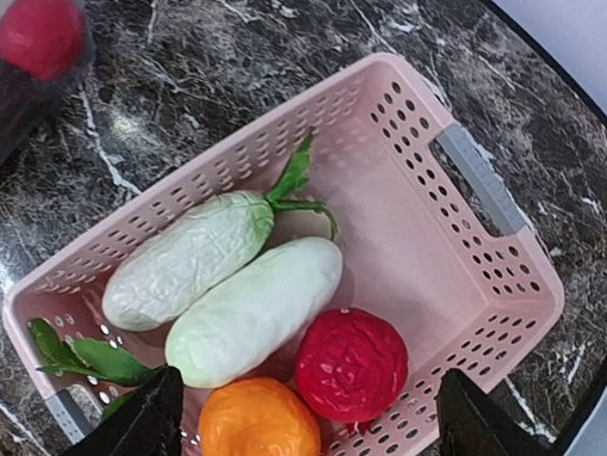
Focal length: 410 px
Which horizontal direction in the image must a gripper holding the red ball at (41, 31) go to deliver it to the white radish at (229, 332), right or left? right
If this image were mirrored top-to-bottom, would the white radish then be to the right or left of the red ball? right
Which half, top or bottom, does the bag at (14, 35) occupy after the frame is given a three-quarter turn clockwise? bottom
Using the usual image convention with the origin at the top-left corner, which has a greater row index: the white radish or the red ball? the white radish
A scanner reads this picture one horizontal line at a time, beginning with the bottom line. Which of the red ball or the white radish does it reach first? the white radish
